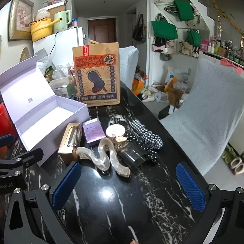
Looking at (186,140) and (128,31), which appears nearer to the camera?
(186,140)

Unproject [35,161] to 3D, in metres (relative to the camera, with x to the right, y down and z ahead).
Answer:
(-0.114, 0.049, 0.114)

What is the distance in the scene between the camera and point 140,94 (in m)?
2.017

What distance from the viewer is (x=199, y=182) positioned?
0.212 feet

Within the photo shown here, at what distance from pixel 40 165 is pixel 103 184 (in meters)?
0.183

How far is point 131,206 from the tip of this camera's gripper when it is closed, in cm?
11.7

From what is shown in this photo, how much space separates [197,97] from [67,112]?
2.514ft

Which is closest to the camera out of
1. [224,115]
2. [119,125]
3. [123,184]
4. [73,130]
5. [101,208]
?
[101,208]

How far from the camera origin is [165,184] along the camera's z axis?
0.197 metres

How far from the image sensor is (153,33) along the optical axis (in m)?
1.466

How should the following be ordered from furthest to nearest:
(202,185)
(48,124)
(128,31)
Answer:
(128,31) > (48,124) > (202,185)

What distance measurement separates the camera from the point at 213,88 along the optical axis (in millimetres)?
542

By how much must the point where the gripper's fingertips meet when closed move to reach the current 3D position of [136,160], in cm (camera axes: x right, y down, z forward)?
(1.9, 3.1, 8.9)

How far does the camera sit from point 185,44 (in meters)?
1.669

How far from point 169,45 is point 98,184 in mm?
2206

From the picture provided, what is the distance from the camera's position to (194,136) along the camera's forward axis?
62.0 cm

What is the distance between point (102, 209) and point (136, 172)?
10.6 cm

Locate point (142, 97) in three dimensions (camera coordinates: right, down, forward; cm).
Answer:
(34.7, -42.2, 194.5)

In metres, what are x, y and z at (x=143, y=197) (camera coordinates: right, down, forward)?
(0.039, 0.141, 0.181)

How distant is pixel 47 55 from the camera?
1.694ft

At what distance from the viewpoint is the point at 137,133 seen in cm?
29.4

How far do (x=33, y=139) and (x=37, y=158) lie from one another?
0.273 m

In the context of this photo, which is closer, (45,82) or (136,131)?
(136,131)

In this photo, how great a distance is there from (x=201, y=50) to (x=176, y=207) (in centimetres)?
178.8

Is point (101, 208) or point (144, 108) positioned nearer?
point (101, 208)

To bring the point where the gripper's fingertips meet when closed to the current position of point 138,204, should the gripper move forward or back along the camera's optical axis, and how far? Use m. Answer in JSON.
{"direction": "forward", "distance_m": 0.044}

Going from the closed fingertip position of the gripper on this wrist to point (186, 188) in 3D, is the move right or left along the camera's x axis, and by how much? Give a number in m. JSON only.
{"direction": "right", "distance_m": 0.046}
